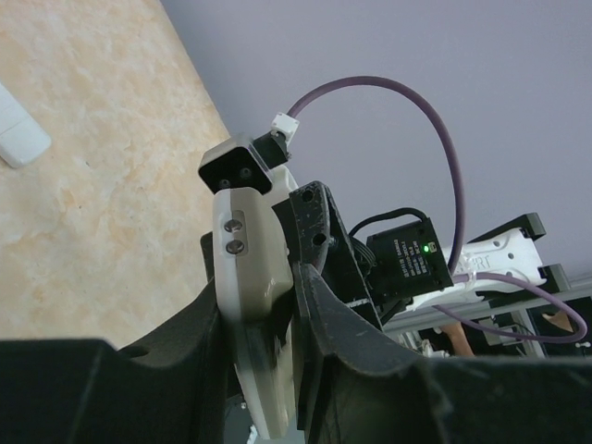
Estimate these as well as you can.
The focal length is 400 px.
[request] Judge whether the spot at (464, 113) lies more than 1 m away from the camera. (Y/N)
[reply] N
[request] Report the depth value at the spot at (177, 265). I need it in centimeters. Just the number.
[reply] 53.9
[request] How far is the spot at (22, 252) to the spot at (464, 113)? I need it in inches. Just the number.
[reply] 28.0
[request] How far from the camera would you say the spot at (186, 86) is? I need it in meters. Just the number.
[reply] 0.716
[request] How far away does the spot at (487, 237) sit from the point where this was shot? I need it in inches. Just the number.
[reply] 19.8
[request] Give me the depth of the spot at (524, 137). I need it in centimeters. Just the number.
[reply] 72.9
